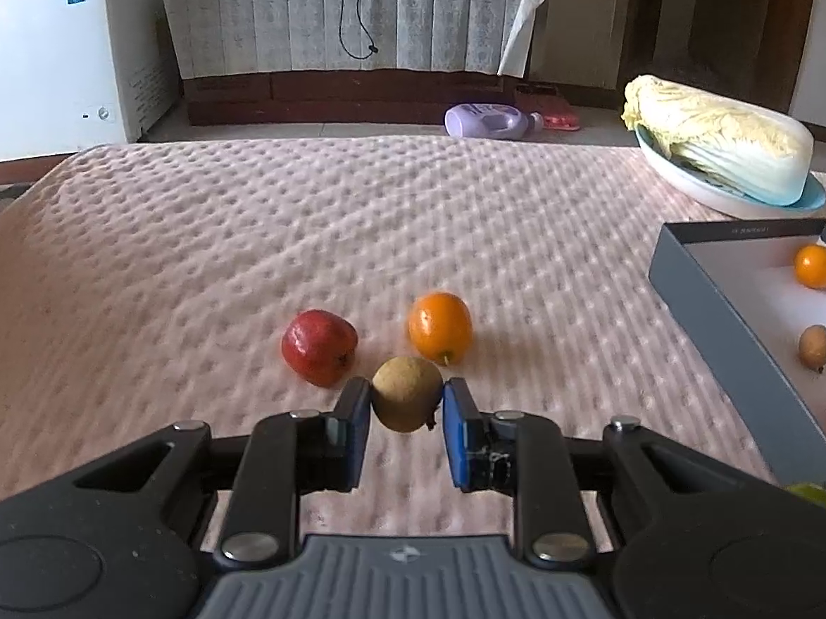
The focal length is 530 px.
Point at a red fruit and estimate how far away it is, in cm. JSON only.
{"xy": [320, 342], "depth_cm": 23.1}
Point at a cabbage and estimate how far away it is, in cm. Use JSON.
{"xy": [746, 148], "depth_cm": 38.6}
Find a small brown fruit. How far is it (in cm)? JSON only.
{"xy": [817, 346], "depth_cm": 23.3}
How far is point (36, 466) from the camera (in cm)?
18.5
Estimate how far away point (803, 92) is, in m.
2.02
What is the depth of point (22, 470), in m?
0.18
